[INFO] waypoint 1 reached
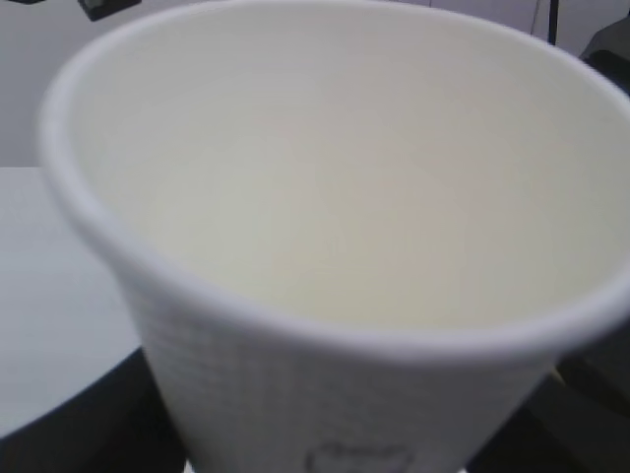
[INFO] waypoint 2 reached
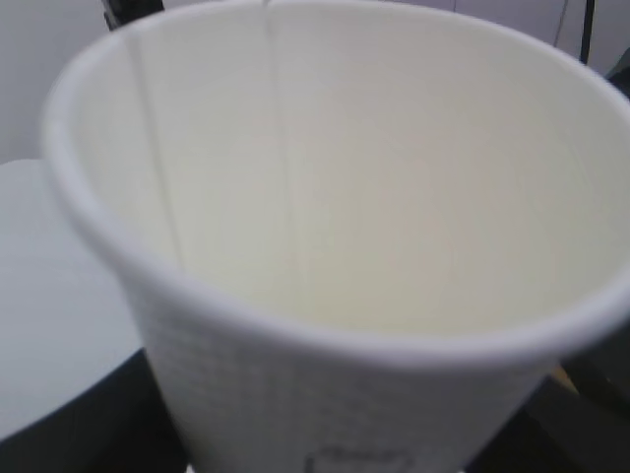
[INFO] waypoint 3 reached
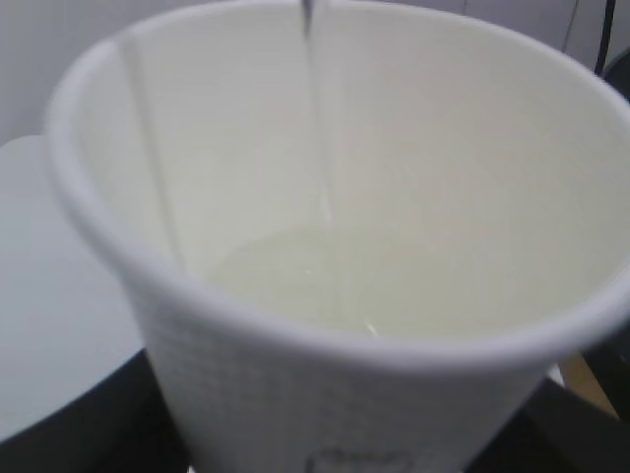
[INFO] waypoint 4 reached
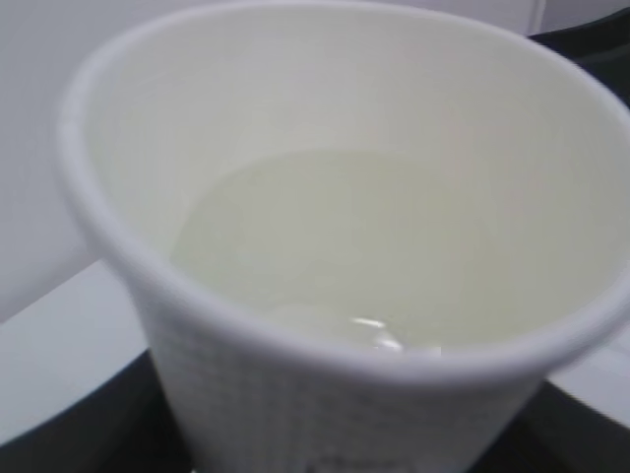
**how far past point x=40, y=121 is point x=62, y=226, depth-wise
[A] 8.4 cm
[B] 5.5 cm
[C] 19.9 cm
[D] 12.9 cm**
B

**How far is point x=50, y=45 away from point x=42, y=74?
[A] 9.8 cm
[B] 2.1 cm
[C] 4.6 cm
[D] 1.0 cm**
B

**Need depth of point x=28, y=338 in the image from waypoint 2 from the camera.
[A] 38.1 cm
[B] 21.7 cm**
A

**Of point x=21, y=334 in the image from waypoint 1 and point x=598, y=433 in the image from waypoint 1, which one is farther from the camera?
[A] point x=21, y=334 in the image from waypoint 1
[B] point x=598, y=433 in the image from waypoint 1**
A

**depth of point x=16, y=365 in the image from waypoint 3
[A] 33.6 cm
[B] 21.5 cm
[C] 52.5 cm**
A

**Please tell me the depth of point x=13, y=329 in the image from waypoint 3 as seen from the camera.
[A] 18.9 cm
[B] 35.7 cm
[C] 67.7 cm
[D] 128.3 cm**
B

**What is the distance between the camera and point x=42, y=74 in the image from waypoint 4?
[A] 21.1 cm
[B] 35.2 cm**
B

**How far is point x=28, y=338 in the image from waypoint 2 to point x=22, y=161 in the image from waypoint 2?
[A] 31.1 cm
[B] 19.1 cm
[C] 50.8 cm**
A

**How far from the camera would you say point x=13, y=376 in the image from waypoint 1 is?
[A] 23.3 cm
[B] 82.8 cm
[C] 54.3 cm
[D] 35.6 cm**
D

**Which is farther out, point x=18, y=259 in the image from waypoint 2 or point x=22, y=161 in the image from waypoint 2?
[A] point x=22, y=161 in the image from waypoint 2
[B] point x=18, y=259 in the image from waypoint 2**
A

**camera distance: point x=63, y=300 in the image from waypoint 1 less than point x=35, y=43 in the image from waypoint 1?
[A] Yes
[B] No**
A

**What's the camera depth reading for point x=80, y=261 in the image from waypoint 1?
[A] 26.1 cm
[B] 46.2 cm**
B

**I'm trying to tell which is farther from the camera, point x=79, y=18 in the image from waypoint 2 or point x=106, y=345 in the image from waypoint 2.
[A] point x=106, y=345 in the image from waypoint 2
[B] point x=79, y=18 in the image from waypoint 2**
B

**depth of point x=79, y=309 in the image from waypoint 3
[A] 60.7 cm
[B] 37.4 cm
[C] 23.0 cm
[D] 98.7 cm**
B

